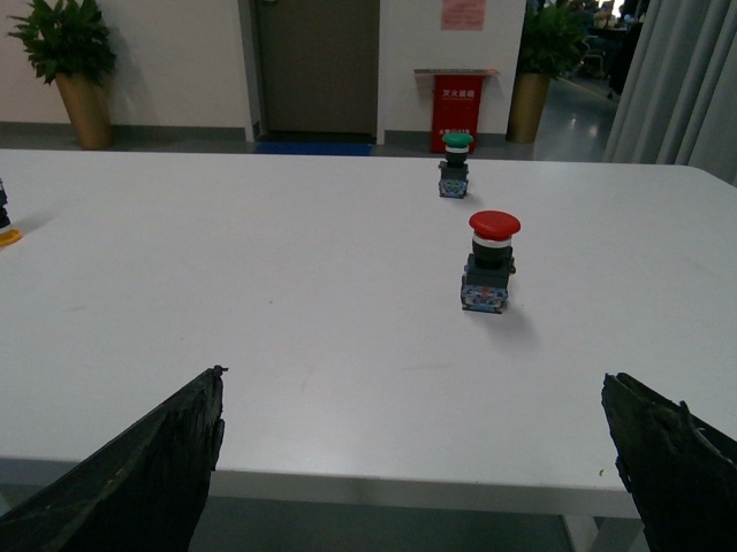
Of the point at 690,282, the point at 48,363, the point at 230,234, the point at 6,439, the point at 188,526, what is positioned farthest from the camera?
the point at 230,234

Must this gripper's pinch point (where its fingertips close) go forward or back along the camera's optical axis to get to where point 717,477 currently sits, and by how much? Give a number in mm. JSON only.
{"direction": "back", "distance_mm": 30}

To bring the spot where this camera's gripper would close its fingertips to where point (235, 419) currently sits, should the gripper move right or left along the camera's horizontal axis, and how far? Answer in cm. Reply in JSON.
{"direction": "left", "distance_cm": 8.8}

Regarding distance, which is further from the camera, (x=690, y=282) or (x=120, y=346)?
(x=690, y=282)

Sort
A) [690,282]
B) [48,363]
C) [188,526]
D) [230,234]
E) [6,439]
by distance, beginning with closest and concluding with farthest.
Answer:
[188,526] → [6,439] → [48,363] → [690,282] → [230,234]

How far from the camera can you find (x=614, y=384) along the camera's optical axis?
0.317 feet

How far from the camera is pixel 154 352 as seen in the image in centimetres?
32.7

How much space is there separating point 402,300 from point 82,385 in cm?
23.9

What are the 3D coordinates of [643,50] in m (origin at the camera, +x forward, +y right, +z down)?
(1.326, 0.800, -0.678)

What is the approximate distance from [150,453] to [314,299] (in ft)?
1.036

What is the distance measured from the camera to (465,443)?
261mm

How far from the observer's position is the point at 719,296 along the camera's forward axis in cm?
40.2

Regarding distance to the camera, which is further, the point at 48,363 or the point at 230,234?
the point at 230,234

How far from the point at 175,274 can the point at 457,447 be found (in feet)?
0.977

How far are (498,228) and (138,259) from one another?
337mm

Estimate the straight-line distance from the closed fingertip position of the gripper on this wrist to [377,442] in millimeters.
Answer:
175

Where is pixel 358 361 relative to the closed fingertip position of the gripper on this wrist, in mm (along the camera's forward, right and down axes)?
(219, -15, 33)

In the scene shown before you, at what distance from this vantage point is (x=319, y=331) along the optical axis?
13.74 inches

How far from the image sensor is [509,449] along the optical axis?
0.846 ft

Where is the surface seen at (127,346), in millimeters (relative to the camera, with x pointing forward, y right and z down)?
(331, -176, 47)

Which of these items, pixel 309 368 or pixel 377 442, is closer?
pixel 377 442

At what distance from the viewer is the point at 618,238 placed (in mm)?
498

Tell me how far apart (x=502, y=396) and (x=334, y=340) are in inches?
4.88

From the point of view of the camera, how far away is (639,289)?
1.341 ft

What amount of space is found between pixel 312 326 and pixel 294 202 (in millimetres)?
259

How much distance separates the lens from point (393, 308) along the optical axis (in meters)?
0.375

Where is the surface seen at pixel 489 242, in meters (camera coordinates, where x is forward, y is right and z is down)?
(0.340, 0.090, -0.029)
